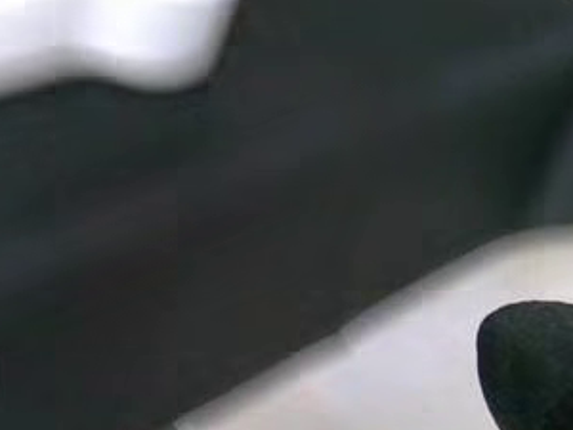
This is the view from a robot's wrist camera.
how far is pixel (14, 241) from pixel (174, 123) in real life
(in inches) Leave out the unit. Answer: 2.8
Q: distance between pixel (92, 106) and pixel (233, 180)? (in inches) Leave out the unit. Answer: 2.0
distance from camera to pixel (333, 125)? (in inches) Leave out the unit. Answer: 10.8
